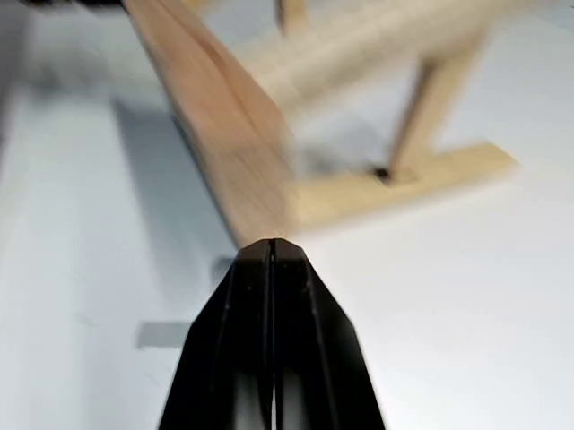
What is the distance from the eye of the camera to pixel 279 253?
8.4 cm

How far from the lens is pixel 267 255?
83mm

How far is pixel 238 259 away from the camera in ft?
0.268

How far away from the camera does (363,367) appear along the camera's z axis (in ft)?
0.191
